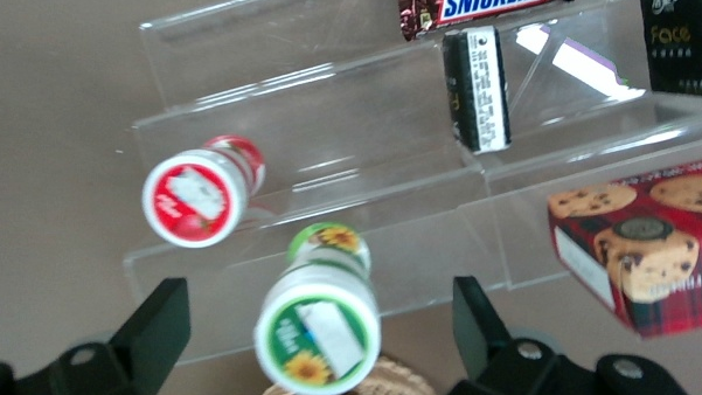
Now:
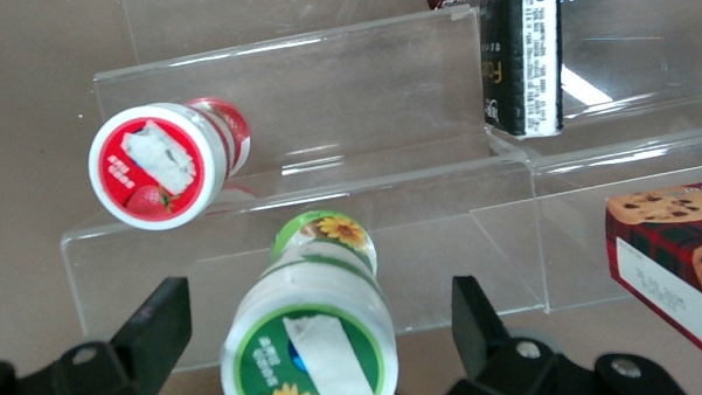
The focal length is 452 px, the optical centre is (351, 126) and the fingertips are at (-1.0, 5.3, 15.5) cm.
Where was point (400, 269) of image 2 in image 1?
[389, 262]
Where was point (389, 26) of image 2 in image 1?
[369, 64]
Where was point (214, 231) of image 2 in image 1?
[242, 243]
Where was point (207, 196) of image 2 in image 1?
[235, 219]
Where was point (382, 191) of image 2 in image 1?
[370, 203]
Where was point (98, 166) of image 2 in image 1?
[151, 203]
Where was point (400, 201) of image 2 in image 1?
[384, 210]
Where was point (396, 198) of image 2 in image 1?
[381, 207]
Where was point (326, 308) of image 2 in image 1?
[325, 297]
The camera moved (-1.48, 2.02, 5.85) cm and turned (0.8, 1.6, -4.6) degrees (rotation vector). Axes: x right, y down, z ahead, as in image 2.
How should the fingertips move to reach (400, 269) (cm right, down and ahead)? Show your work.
Match in image 1: (389, 262)
Lens distortion: small
Without the rotation = (389, 262) rotated by (-0.8, -1.6, 4.6) degrees = (365, 271)
Shift in x = 365 - 400 = -35 px
Pixels from centre = 365 - 351 = 14 px
Depth = (focal length * move right - pixels from centre * move ahead) / shift = (452 * (-1.48) - 14 * 5.85) / (-35) = (-668.96 - 81.9) / (-35) = -750.86 / (-35) = 21.5 cm
Right of the camera = (x - centre x) * depth / focal length = (400 - 351) * 21.5 / 452 = 2.3 cm
Down from the camera = (y - centre y) * depth / focal length = (269 - 126) * 21.5 / 452 = 6.8 cm
From the fingertips = (right, down, depth) - fingertips = (2.3, 6.8, 21.5) - (-1.0, 5.3, 15.5) = (3.3, 1.5, 6.0) cm
Is that point where the fingertips would close? no
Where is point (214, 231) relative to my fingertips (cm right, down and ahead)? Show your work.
Match in image 1: (242, 243)
Lens distortion: small, but the point shifts too little to triangulate reliably
Estimated depth ~ 21.8 cm
Right of the camera = (x - centre x) * depth / focal length = (214 - 351) * 21.8 / 452 = -6.6 cm
Down from the camera = (y - centre y) * depth / focal length = (231 - 126) * 21.8 / 452 = 5.1 cm
From the fingertips = (right, down, depth) - fingertips = (-6.6, 5.1, 21.8) - (-1.0, 5.3, 15.5) = (-5.6, -0.2, 6.3) cm
Is that point where the fingertips would close? no
